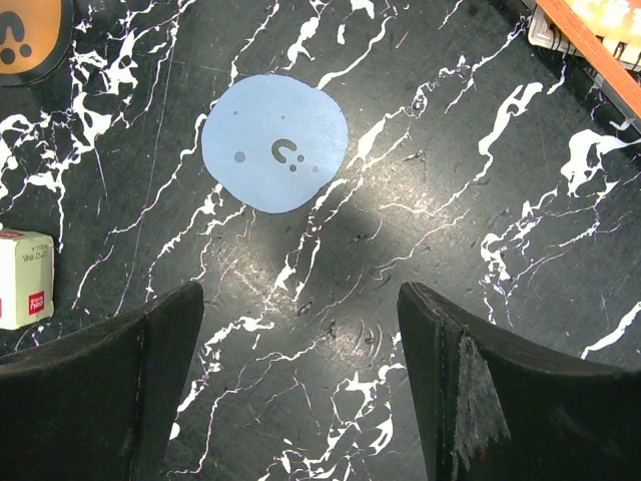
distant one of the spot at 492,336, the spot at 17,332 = the spot at 17,332
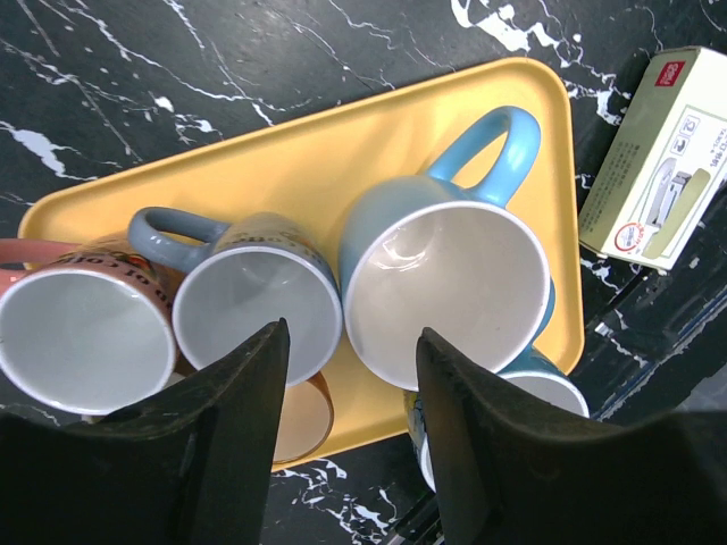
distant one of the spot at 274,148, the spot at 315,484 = the spot at 315,484
